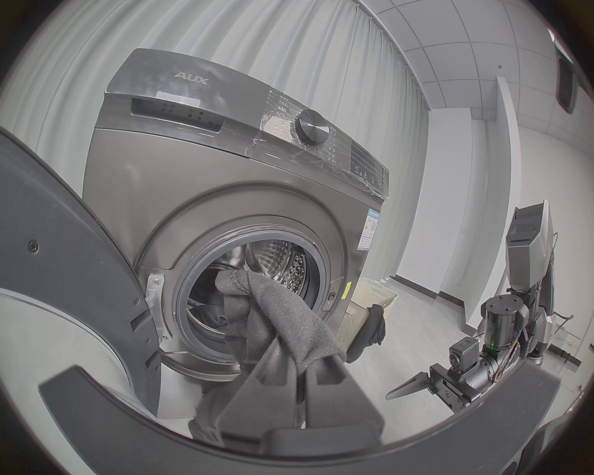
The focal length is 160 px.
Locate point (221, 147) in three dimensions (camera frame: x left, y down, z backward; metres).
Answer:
(0.095, -0.114, -0.178)

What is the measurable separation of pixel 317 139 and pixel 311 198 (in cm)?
9.9

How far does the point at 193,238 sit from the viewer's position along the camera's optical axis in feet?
0.67

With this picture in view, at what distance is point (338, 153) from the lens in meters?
0.28

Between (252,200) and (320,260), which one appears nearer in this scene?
(252,200)

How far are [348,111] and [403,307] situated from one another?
6.019ft

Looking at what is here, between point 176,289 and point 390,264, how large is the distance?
2.36 meters

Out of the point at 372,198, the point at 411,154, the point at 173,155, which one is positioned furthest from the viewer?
the point at 411,154

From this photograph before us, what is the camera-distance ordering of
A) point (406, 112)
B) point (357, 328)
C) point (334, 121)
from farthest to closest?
point (406, 112), point (334, 121), point (357, 328)

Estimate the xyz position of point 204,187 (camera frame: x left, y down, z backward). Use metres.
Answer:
(0.117, -0.063, -0.186)

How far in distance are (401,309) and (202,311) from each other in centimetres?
171.5

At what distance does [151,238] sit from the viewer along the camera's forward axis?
16.8cm

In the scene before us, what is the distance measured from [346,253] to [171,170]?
1.237ft

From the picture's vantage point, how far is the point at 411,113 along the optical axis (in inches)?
56.04

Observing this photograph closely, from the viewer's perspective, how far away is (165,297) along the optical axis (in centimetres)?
19.8

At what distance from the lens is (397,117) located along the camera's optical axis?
1.26 metres

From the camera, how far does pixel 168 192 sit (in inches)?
6.39

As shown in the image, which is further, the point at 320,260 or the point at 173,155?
the point at 320,260

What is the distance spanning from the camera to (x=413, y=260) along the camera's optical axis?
2.10 meters

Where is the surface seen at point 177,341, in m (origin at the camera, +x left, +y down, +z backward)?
(0.217, 0.190, -0.224)

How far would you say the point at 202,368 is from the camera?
0.866 feet

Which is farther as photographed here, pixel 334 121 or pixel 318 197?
pixel 334 121

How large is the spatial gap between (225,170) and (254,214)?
78 millimetres
